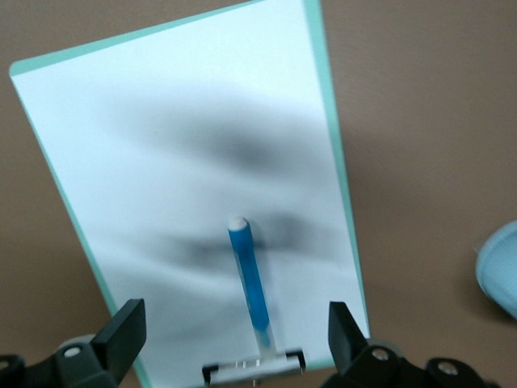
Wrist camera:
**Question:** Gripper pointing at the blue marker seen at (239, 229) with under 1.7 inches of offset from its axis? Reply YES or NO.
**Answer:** YES.

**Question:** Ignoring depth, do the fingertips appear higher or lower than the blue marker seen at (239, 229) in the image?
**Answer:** Lower.

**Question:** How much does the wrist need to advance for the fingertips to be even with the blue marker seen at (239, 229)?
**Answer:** 8 centimeters.

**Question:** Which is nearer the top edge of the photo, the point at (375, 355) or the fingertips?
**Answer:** The fingertips.

